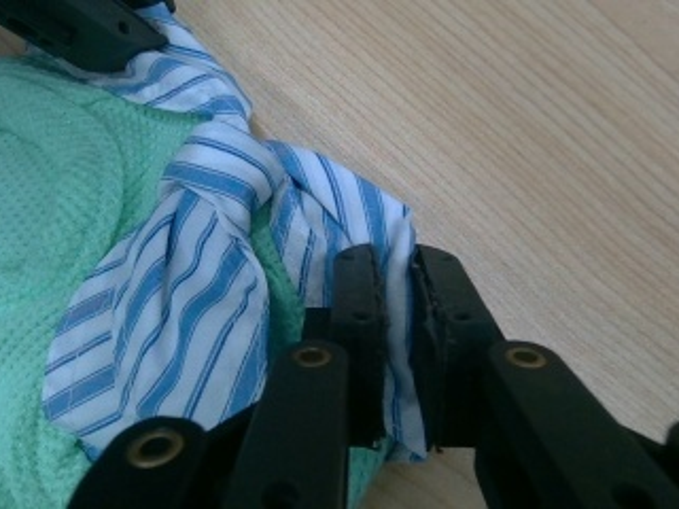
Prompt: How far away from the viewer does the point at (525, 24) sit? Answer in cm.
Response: about 13cm

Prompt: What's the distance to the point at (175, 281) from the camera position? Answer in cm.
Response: about 8cm

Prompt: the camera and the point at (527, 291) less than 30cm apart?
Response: yes

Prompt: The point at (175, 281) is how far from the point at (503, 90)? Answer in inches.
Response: about 4in

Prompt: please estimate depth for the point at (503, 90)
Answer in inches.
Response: about 5in

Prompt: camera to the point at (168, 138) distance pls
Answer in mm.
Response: about 101mm

